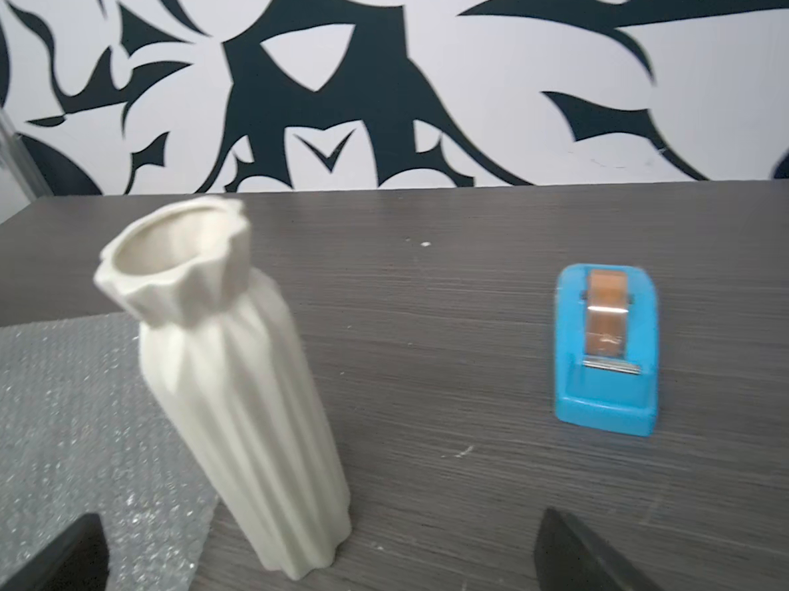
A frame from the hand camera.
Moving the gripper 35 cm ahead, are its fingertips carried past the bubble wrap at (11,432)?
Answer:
Yes.
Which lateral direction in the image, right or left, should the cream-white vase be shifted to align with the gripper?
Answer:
Right.
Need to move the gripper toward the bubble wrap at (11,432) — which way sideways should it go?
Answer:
Left.
